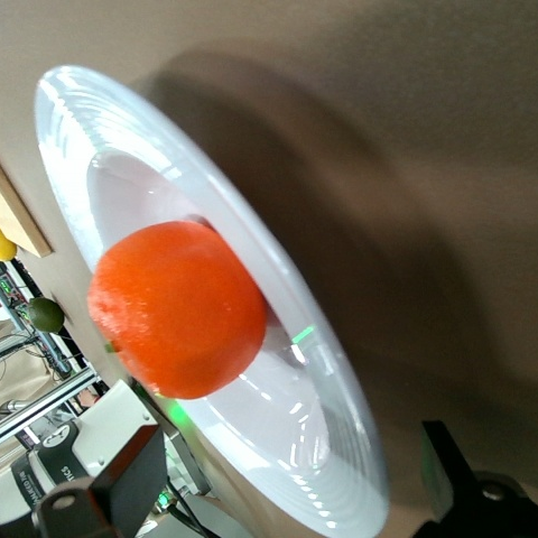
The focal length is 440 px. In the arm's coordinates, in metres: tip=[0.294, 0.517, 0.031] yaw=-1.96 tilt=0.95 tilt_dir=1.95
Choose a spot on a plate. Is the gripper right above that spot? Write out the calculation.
Plate: pixel (291, 423)
Where the gripper would land: (349, 377)
Offset right in the picture ≈ -0.015 m
Offset up in the picture ≈ -0.029 m
Picture right, in the arm's axes = (cos(yaw), sin(yaw)) = (cos(-1.96), sin(-1.96)) = (-0.379, -0.925)
Picture up, in the arm's axes = (-sin(yaw), cos(yaw)) = (0.925, -0.379)
Move = offset right × picture right + offset up × picture up = -0.015 × (-0.379, -0.925) + (-0.029) × (0.925, -0.379) = (-0.021, 0.025) m
New position = tip + move = (0.294, 0.517) + (-0.021, 0.025) = (0.273, 0.542) m
Length of the move = √((-0.021)² + 0.025²) = 0.033 m
Lined up (within 0.02 m)? 0.033 ≥ 0.02, so no
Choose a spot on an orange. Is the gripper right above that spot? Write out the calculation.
Orange: pixel (177, 305)
Where the gripper would land: (349, 377)
Offset right in the picture ≈ -0.037 m
Offset up in the picture ≈ 0.051 m
Picture right, in the arm's axes = (cos(yaw), sin(yaw)) = (cos(-1.96), sin(-1.96)) = (-0.379, -0.925)
Picture up, in the arm's axes = (-sin(yaw), cos(yaw)) = (0.925, -0.379)
Move = offset right × picture right + offset up × picture up = -0.037 × (-0.379, -0.925) + 0.051 × (0.925, -0.379) = (0.061, 0.015) m
New position = tip + move = (0.294, 0.517) + (0.061, 0.015) = (0.355, 0.532) m
Length of the move = √(0.061² + 0.015²) = 0.063 m
Lined up (within 0.02 m)? 0.063 ≥ 0.02, so no
